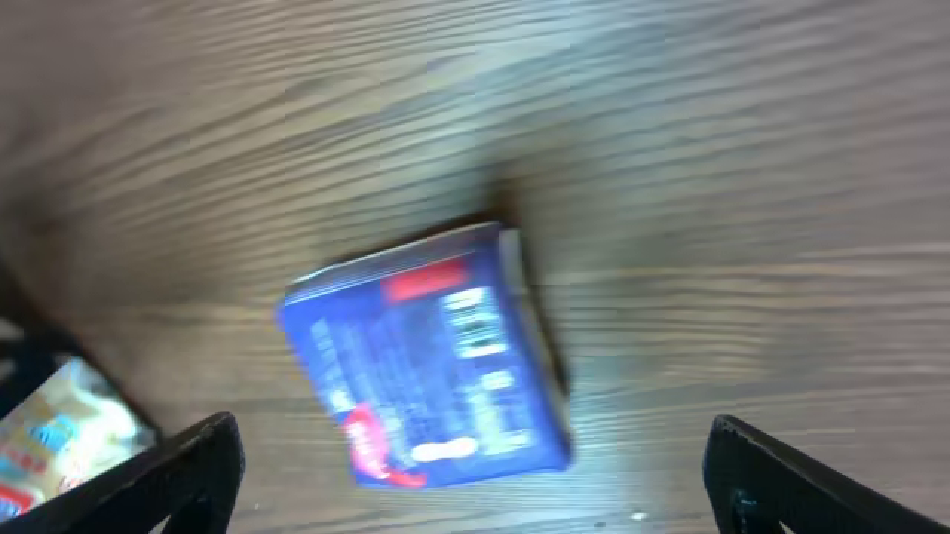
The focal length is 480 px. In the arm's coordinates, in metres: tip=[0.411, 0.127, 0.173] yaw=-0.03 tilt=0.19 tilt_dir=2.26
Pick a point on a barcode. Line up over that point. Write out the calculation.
Barcode: at (469, 306)
Spot straight below the gripper: (509, 249)
Gap right in the picture ≈ -0.017 m
Gap up in the picture ≈ -0.023 m
Picture right, in the arm's axes = (cos(yaw), sin(yaw)) = (cos(-0.03), sin(-0.03)) = (1.000, -0.030)
Picture up, in the arm's axes = (-sin(yaw), cos(yaw)) = (0.030, 1.000)
Move = gap right * picture right + gap up * picture up = -0.017 * (1.000, -0.030) + (-0.023) * (0.030, 1.000) = (-0.018, -0.022) m
New position = tip + move = (0.411, 0.127) + (-0.018, -0.022) = (0.393, 0.105) m
Length of the move = sqrt((-0.018)^2 + (-0.022)^2) = 0.028 m
Lined up before the move (within 0.02 m)? 0.028 >= 0.02, so no
